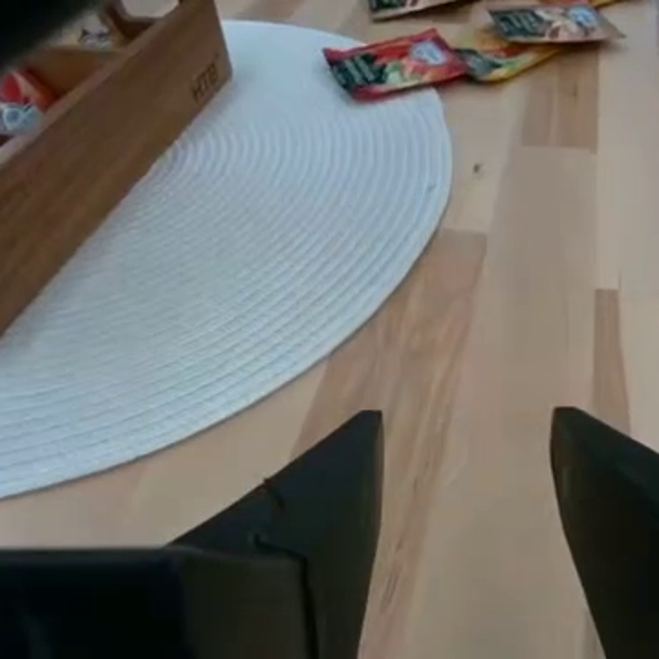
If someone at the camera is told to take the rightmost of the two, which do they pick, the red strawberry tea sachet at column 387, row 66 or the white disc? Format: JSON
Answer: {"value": "the red strawberry tea sachet"}
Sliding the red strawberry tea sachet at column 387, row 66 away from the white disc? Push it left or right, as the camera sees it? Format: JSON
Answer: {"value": "right"}
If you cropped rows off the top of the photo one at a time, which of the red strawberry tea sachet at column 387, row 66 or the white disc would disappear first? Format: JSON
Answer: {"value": "the red strawberry tea sachet"}
